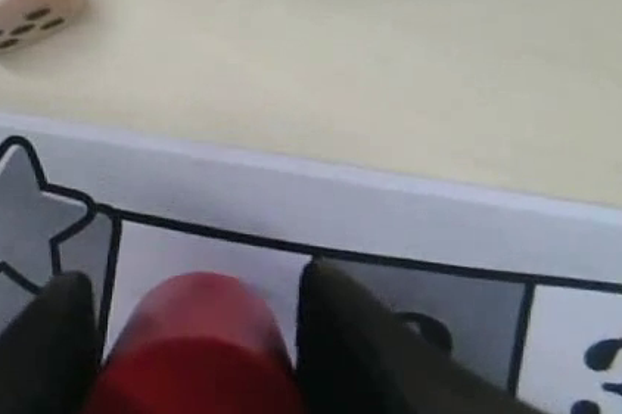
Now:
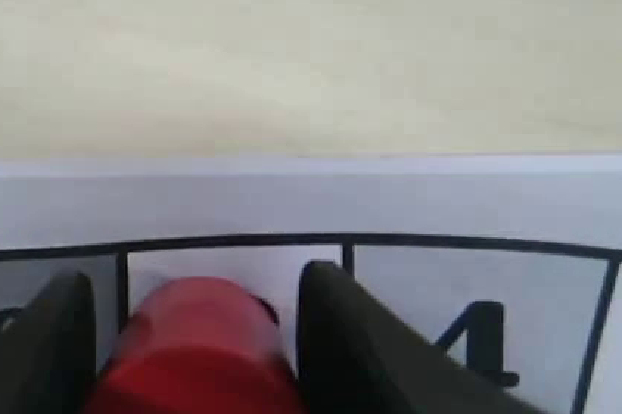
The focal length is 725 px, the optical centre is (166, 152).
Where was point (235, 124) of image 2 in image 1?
out of view
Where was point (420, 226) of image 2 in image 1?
out of view
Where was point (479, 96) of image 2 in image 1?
out of view
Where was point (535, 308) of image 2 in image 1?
out of view
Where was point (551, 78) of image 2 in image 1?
out of view
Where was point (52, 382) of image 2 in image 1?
on the gripper
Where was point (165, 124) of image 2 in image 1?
[596, 173]
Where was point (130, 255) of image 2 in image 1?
[540, 287]
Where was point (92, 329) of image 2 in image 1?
on the gripper
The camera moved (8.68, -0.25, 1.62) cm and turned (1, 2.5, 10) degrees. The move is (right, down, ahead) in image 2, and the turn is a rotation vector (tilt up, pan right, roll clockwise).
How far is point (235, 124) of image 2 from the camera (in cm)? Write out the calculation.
In image 1: out of view, so can't triangulate
Depth ≈ 14.7 cm
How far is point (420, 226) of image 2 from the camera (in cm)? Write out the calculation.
In image 1: out of view, so can't triangulate
Depth ≈ 14.4 cm
